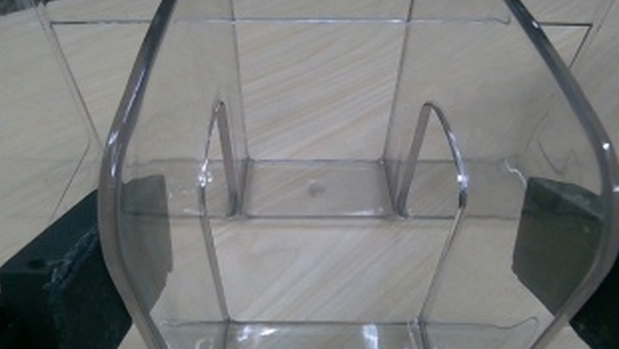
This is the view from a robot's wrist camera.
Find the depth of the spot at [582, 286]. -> 66mm.
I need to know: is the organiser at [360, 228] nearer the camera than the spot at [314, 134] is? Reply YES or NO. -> YES.
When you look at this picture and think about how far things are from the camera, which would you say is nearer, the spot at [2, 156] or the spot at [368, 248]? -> The spot at [368, 248].
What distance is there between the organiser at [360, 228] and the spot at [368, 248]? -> 12mm.
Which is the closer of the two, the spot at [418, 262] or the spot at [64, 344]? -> The spot at [64, 344].
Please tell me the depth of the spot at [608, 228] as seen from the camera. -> 61mm.
